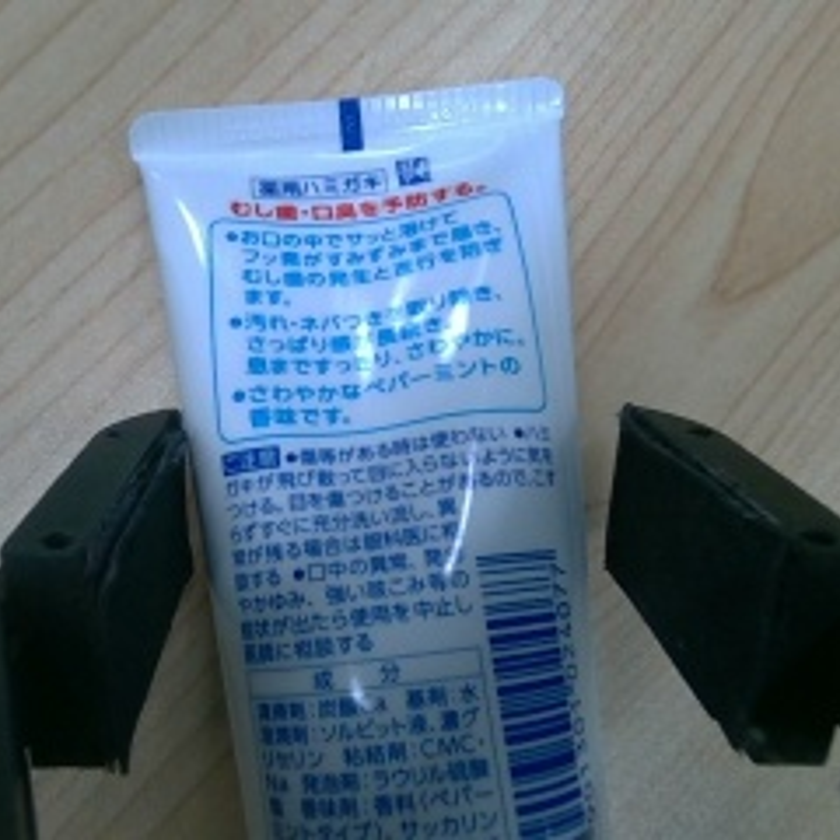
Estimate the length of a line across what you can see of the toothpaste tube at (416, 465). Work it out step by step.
Real span ≈ 4.3 cm
Endpoints: (198, 477), (575, 457)
Span in the image = √((575 − 198)² + (477 − 457)²) = 378 px
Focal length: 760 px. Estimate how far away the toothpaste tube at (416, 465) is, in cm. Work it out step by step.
Distance = focal length × real span / span in the image = 760 × 4.3 / 378 = 8.6 cm
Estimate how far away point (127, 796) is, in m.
0.11
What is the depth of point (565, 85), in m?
0.12
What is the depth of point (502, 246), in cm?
10.1
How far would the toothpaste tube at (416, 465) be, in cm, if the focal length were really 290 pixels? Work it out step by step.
Distance = focal length × real span / span in the image = 290 × 4.3 / 378 = 3.3 cm
